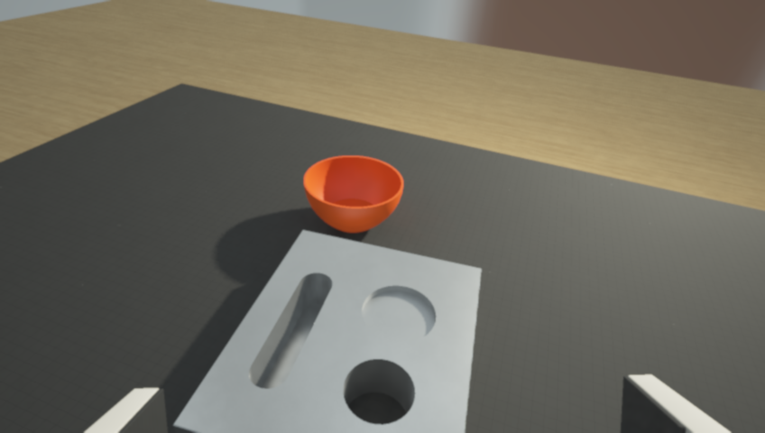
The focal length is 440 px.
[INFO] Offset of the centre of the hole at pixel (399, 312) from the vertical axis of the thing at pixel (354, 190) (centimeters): 16.0
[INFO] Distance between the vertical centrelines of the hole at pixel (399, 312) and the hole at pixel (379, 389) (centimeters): 6.3
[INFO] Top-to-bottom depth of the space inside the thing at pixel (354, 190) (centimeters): 4.1
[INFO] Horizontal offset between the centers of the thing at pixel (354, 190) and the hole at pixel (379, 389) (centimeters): 21.7
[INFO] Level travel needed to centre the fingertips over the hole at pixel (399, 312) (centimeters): 16.0
